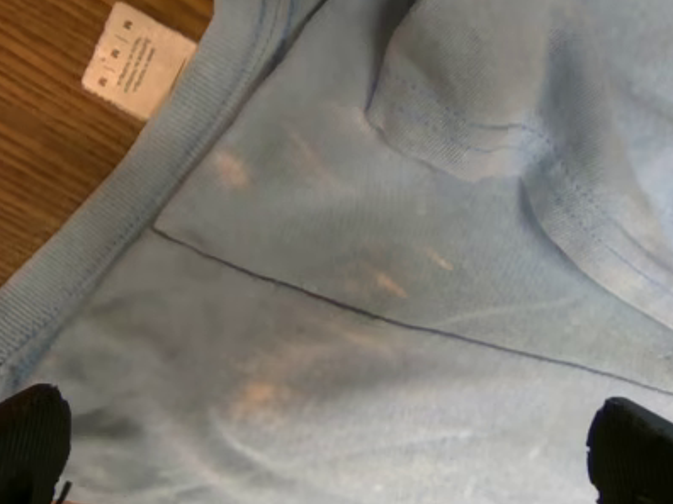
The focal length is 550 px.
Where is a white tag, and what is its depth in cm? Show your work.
Pixel: (131, 56)
Edges: (112, 103), (158, 21)
Size in pixels = sqrt((158 - 112)**2 + (103 - 21)**2) = 94 px
Real size ~ 2.6 cm
Distance = focal length * real size / size in pixels = 550 * 2.6 / 94 = 15.2 cm
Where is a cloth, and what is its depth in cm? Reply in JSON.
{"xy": [468, 223], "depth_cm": 17.0}
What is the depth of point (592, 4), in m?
0.152
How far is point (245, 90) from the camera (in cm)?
15.7
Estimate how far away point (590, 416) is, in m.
0.192
